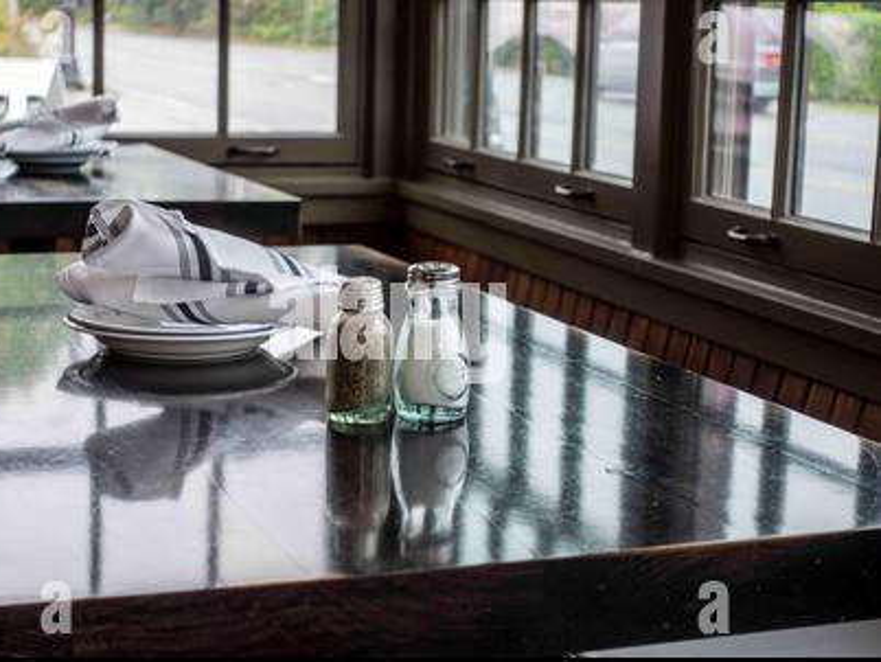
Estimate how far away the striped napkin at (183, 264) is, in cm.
176.4
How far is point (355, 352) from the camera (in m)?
1.53
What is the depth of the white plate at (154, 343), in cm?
179.8
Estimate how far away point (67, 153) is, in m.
3.56
